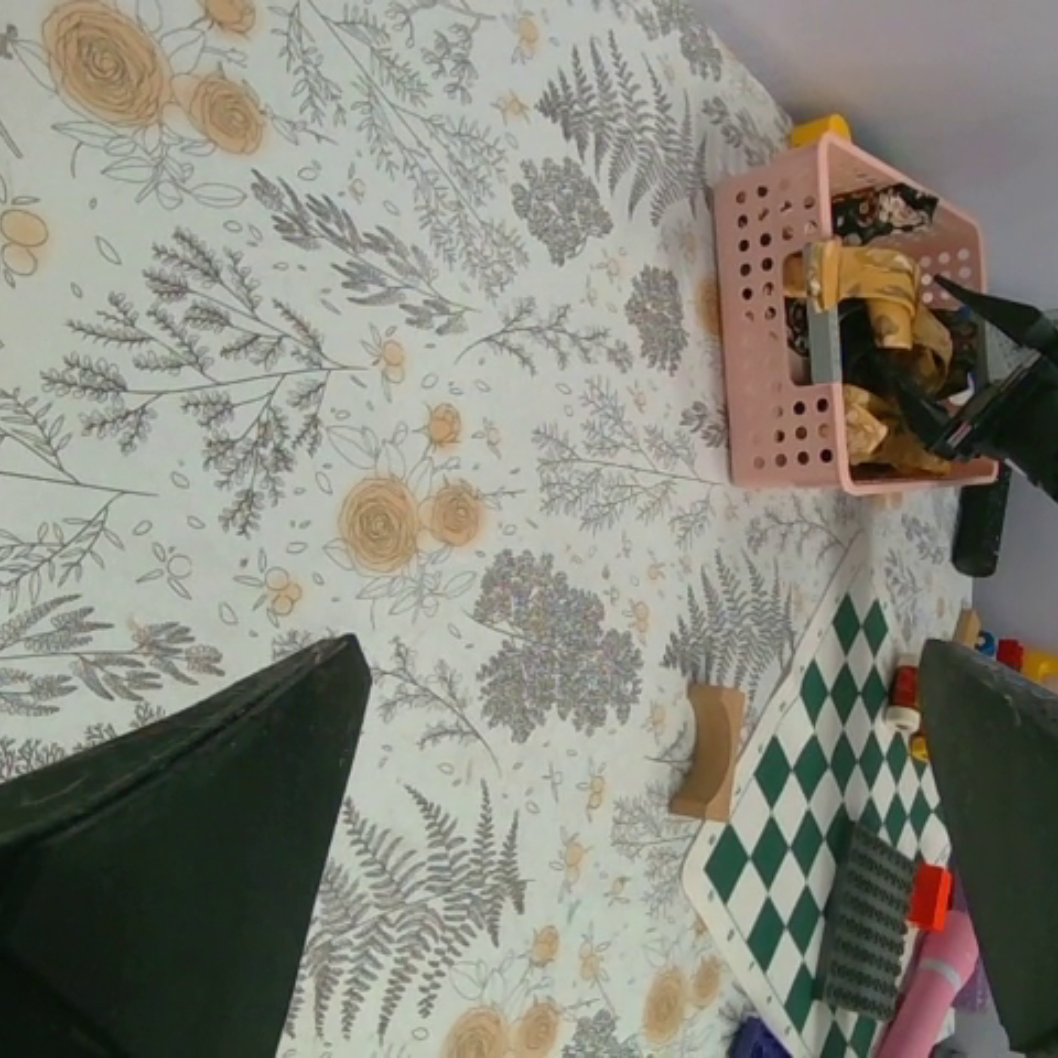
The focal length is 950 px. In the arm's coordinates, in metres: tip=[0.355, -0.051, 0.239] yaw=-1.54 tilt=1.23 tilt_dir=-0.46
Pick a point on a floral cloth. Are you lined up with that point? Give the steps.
Floral cloth: pixel (316, 309)
Going straight down, the gripper lands at: (42, 647)
Error right in the picture ≈ 0.087 m
Error up in the picture ≈ 0.129 m
Picture right, in the arm's axes = (cos(yaw), sin(yaw)) = (cos(-1.54), sin(-1.54)) = (0.031, -1.000)
Picture up, in the arm's axes = (-sin(yaw), cos(yaw)) = (1.000, 0.031)
Move = error right * picture right + error up * picture up = 0.087 * (0.031, -1.000) + 0.129 * (1.000, 0.031) = (0.132, -0.083) m
New position = tip + move = (0.355, -0.051) + (0.132, -0.083) = (0.487, -0.134) m
Distance to move = sqrt(0.132^2 + (-0.083)^2) = 0.156 m
Lined up (within 0.02 m)? 0.156 >= 0.02, so no
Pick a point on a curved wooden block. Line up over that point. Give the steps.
Curved wooden block: pixel (717, 704)
Going straight down, the gripper lands at: (42, 647)
Error right in the picture ≈ 0.353 m
Error up in the picture ≈ -0.035 m
Picture right, in the arm's axes = (cos(yaw), sin(yaw)) = (cos(-1.54), sin(-1.54)) = (0.031, -1.000)
Picture up, in the arm's axes = (-sin(yaw), cos(yaw)) = (1.000, 0.031)
Move = error right * picture right + error up * picture up = 0.353 * (0.031, -1.000) + (-0.035) * (1.000, 0.031) = (-0.024, -0.354) m
New position = tip + move = (0.355, -0.051) + (-0.024, -0.354) = (0.331, -0.405) m
Distance to move = sqrt((-0.024)^2 + (-0.354)^2) = 0.355 m
Lined up before moving (within 0.02 m)? 0.355 >= 0.02, so no
